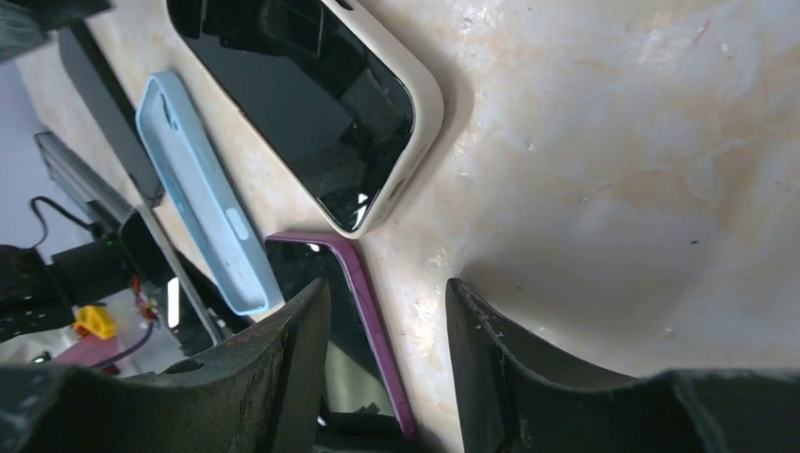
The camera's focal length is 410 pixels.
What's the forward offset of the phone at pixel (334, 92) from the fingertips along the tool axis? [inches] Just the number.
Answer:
1.6
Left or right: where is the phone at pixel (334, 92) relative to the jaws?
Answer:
left
